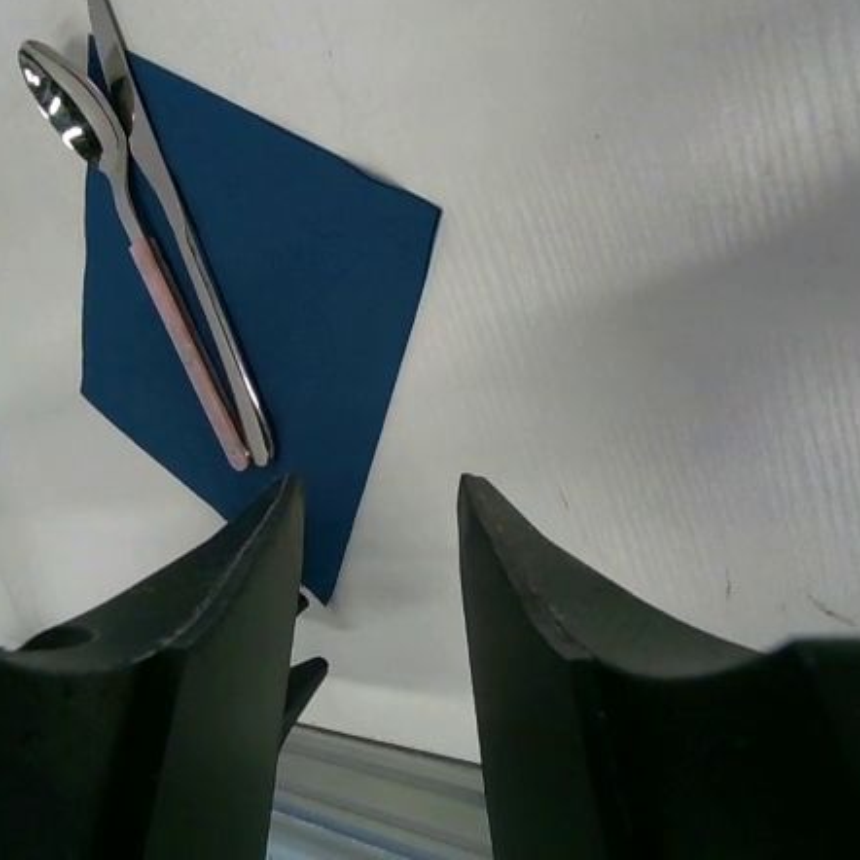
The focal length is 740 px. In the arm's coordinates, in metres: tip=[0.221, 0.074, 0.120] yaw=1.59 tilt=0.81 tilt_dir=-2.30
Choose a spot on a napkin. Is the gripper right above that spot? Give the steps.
Napkin: pixel (316, 248)
Going straight down, the gripper lands at: (609, 345)
Error right in the image: about -0.123 m
Error up in the image: about 0.021 m
Image right, in the arm's axes = (cos(yaw), sin(yaw)) = (cos(1.59), sin(1.59)) = (-0.019, 1.000)
Image up, in the arm's axes = (-sin(yaw), cos(yaw)) = (-1.000, -0.019)
Move = error right * image right + error up * image up = -0.123 * (-0.019, 1.000) + 0.021 * (-1.000, -0.019) = (-0.019, -0.123) m
Target = tip + move = (0.221, 0.074) + (-0.019, -0.123) = (0.202, -0.049) m
Distance to move = sqrt((-0.019)^2 + (-0.123)^2) = 0.124 m
Lined up (within 0.02 m)? 0.124 >= 0.02, so no
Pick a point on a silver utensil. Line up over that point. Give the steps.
Silver utensil: pixel (107, 37)
Going straight down, the gripper lands at: (609, 345)
Error right in the image: about -0.239 m
Error up in the image: about 0.108 m
Image right, in the arm's axes = (cos(yaw), sin(yaw)) = (cos(1.59), sin(1.59)) = (-0.019, 1.000)
Image up, in the arm's axes = (-sin(yaw), cos(yaw)) = (-1.000, -0.019)
Move = error right * image right + error up * image up = -0.239 * (-0.019, 1.000) + 0.108 * (-1.000, -0.019) = (-0.103, -0.241) m
Target = tip + move = (0.221, 0.074) + (-0.103, -0.241) = (0.118, -0.167) m
Distance to move = sqrt((-0.103)^2 + (-0.241)^2) = 0.262 m
Lined up before the move (within 0.02 m)? 0.262 >= 0.02, so no
